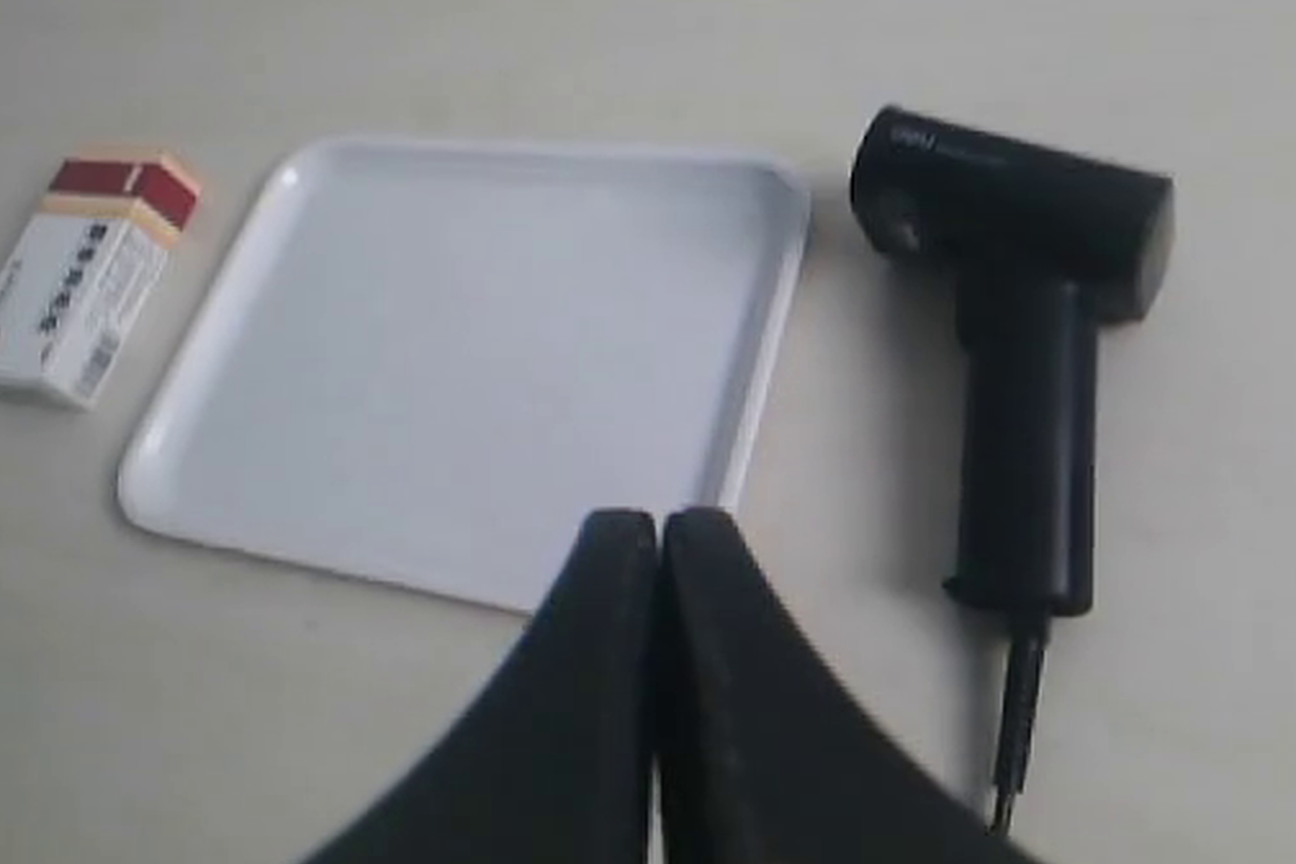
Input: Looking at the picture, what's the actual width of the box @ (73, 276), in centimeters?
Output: 6.3 cm
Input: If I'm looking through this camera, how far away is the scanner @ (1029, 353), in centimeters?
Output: 38.2 cm
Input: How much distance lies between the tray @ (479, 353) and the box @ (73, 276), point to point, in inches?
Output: 7.5 in
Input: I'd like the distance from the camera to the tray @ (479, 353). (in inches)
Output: 19.7 in
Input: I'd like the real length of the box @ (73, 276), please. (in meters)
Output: 0.115 m
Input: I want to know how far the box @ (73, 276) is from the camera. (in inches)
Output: 21.7 in
